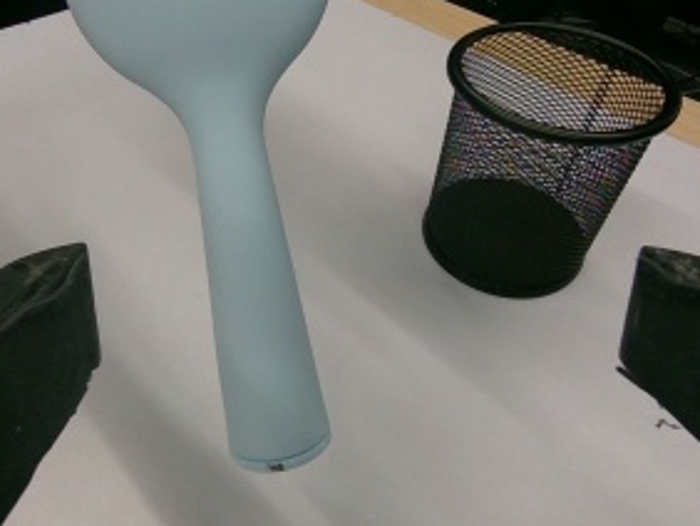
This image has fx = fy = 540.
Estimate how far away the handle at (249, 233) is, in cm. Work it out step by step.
Physical span: about 9.9 cm
Edges: (232, 107), (283, 466)
Apparent span = sqrt((283 - 232)^2 + (466 - 107)^2) = 363 px
Distance from the camera = focal length * physical span / apparent span = 540 * 9.9 / 363 = 14.7 cm
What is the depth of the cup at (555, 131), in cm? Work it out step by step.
Physical span: about 12.6 cm
Edges: (530, 297), (572, 27)
Apparent span = sqrt((572 - 530)^2 + (297 - 27)^2) = 273 px
Distance from the camera = focal length * physical span / apparent span = 540 * 12.6 / 273 = 24.9 cm
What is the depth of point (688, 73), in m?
1.558
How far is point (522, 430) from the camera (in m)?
0.214
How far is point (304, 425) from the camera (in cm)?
15.2
